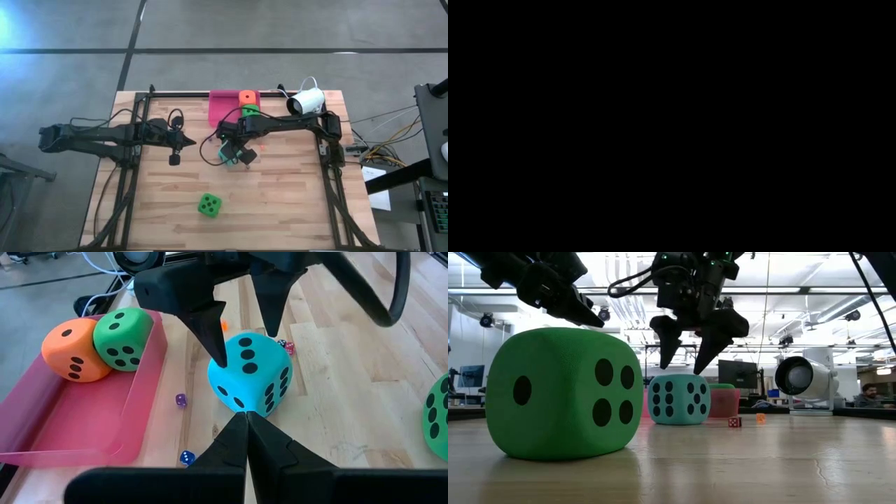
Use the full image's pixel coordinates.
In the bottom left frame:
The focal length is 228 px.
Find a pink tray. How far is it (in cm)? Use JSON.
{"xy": [85, 428], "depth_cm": 33.3}
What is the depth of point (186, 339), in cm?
42.4
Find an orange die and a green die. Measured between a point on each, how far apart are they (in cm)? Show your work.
Orange die: pixel (70, 351), depth: about 33.6 cm
Green die: pixel (124, 338), depth: about 33.8 cm
Difference across the image: about 8.2 cm
Depth difference = 33.8 - 33.6 = 0.2 cm
Straight-line distance = sqrt(difference across the image^2 + depth difference^2) = sqrt(8.2^2 + 0.2^2) = 8.2 cm
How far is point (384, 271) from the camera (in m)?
0.458
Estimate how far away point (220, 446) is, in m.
0.070
